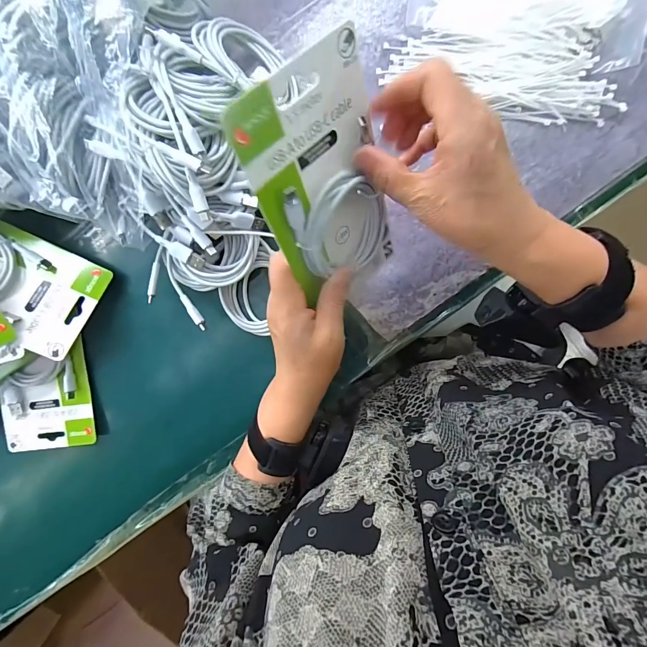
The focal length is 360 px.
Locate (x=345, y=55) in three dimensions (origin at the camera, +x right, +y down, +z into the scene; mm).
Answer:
(12, -154, 208)

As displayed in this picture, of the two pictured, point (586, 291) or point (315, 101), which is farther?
point (586, 291)

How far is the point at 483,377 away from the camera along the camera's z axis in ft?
1.040

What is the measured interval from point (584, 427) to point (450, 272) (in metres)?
0.188

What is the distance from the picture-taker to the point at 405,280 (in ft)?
1.158

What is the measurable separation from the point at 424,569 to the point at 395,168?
22.6 cm

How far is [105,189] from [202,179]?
8.3 centimetres

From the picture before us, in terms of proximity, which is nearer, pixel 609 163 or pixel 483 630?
pixel 483 630

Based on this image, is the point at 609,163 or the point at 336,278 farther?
the point at 609,163

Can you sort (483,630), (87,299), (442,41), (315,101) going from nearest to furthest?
(483,630) < (315,101) < (442,41) < (87,299)

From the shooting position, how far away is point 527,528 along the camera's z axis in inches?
6.59

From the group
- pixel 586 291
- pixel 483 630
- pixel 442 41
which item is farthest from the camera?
pixel 442 41

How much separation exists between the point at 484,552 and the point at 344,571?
72mm

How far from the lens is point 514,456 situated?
0.663 ft

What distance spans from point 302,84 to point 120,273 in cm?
28.9

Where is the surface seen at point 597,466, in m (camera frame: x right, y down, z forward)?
(0.130, 0.068, 0.172)

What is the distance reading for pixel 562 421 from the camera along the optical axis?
0.205 meters

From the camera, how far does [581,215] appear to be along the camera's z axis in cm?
33.3

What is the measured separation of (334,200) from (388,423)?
187 millimetres

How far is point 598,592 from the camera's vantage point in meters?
0.140

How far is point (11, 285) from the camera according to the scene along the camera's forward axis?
344mm

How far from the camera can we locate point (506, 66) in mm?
312

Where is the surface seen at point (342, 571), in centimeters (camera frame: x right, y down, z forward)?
(1.0, 13.1, 19.2)
